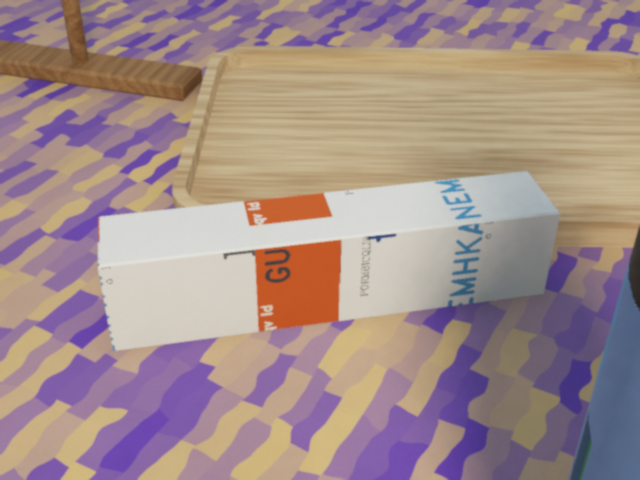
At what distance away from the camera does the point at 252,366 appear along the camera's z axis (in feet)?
1.16

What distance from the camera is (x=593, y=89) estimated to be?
0.56 meters

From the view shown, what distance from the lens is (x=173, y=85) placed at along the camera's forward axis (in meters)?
0.54

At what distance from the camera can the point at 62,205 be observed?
0.45m

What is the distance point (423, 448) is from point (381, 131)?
9.33 inches

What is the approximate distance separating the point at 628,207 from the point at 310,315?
188 mm

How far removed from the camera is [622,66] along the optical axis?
1.882ft

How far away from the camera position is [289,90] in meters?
0.55

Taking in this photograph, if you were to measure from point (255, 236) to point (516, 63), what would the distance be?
0.30 meters

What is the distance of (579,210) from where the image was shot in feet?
1.46

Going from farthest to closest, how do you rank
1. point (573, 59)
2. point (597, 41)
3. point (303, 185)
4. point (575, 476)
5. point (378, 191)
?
point (597, 41) → point (573, 59) → point (303, 185) → point (378, 191) → point (575, 476)

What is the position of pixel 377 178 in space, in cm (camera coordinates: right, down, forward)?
(3.1, -3.3, 46.7)

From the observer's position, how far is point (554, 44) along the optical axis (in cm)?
62.2

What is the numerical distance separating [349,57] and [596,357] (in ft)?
0.96

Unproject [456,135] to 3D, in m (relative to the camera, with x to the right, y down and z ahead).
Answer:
(0.081, -0.062, 0.506)

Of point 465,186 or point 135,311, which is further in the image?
point 465,186

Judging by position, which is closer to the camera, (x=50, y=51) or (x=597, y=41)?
(x=50, y=51)
